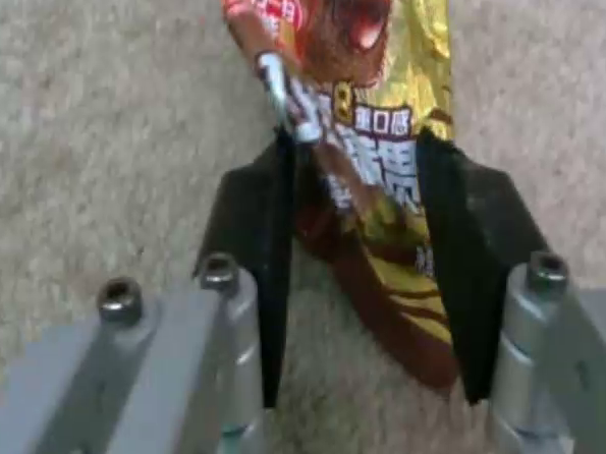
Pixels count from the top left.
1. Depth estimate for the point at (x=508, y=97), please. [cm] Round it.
It's roughly 16 cm from the lens.
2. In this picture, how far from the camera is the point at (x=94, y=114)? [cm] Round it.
Around 14 cm.
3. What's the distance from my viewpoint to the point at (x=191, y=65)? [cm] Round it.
The depth is 15 cm.
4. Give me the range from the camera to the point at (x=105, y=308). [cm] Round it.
8 cm from the camera.
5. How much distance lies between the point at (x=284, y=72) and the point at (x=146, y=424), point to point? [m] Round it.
My estimate is 0.07 m.
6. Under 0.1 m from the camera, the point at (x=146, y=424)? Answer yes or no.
yes
